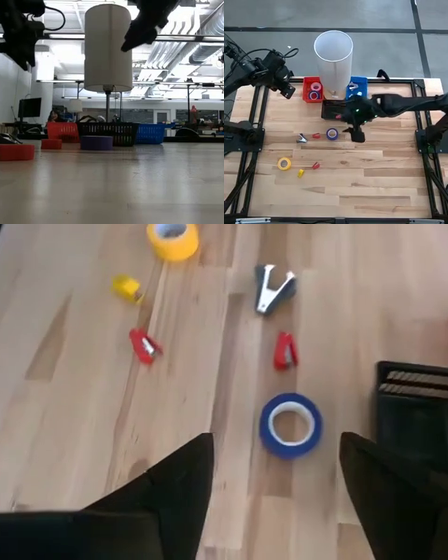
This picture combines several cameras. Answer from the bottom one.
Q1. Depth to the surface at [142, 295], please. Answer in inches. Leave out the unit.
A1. 15.0

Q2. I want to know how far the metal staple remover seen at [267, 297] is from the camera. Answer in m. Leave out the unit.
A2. 0.348

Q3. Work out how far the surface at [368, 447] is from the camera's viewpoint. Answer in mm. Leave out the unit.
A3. 86

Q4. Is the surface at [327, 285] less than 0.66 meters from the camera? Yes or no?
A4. yes

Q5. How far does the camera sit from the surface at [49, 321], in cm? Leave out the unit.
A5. 37.9

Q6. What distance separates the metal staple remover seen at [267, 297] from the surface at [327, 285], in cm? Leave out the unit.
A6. 8.5

